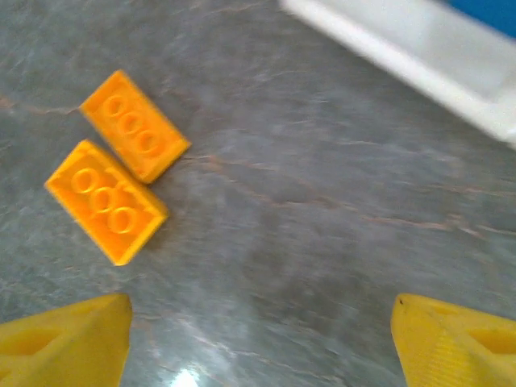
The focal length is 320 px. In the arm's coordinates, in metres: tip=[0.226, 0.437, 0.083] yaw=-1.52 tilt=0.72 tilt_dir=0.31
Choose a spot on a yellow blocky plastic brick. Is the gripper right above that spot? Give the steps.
Yellow blocky plastic brick: at (118, 213)
Going straight down, the gripper lands at: (290, 292)
Gap right in the image ≈ -0.081 m
Gap up in the image ≈ 0.038 m
Image right, in the arm's axes = (cos(yaw), sin(yaw)) = (cos(-1.52), sin(-1.52)) = (0.051, -0.999)
Image up, in the arm's axes = (-sin(yaw), cos(yaw)) = (0.999, 0.051)
Move = gap right × image right + gap up × image up = -0.081 × (0.051, -0.999) + 0.038 × (0.999, 0.051) = (0.034, 0.083) m
New position = tip + move = (0.226, 0.437) + (0.034, 0.083) = (0.260, 0.520) m
Length of the move = √(0.034² + 0.083²) = 0.090 m
Lined up (within 0.02 m)? 0.090 ≥ 0.02, so no
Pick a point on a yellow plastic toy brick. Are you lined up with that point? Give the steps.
Yellow plastic toy brick: at (143, 139)
Going straight down, the gripper lands at: (290, 292)
Gap right in the image ≈ -0.077 m
Gap up in the image ≈ 0.080 m
Image right, in the arm's axes = (cos(yaw), sin(yaw)) = (cos(-1.52), sin(-1.52)) = (0.051, -0.999)
Image up, in the arm's axes = (-sin(yaw), cos(yaw)) = (0.999, 0.051)
Move = gap right × image right + gap up × image up = -0.077 × (0.051, -0.999) + 0.080 × (0.999, 0.051) = (0.076, 0.081) m
New position = tip + move = (0.226, 0.437) + (0.076, 0.081) = (0.302, 0.518) m
Length of the move = √(0.076² + 0.081²) = 0.111 m
Lined up (within 0.02 m)? 0.111 ≥ 0.02, so no
